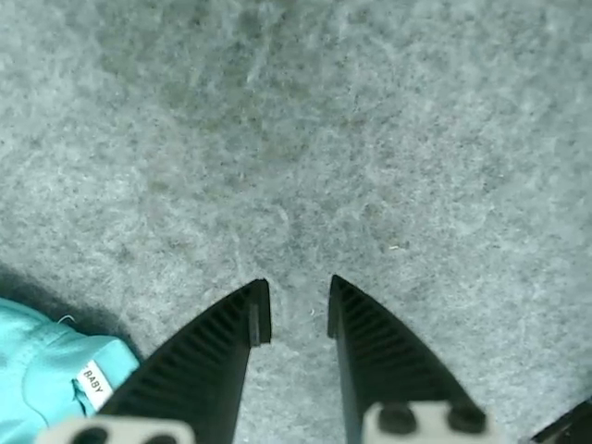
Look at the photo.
> Which is nearer to us in this shot, the spot at 448,140 or the spot at 175,303? Return JSON.
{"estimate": "spot at 448,140"}
> At what distance from the camera does the spot at 405,367 appear? [meters] Return JSON.
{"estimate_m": 0.091}
> Work out how far the spot at 245,96 is from the spot at 175,303. [meters] Return JSON.
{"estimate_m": 0.097}
> How far does the camera sit from the spot at 584,164? [meters] Return JSON.
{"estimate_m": 0.163}
> Camera-to-spot at 23,104 range? [meters] Return JSON.
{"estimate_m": 0.145}
> Depth estimate for the spot at 245,96, please. [meters] Return JSON.
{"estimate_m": 0.146}
> Compute the depth of the spot at 71,114 in camera coordinates. [meters] Return JSON.
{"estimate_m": 0.147}
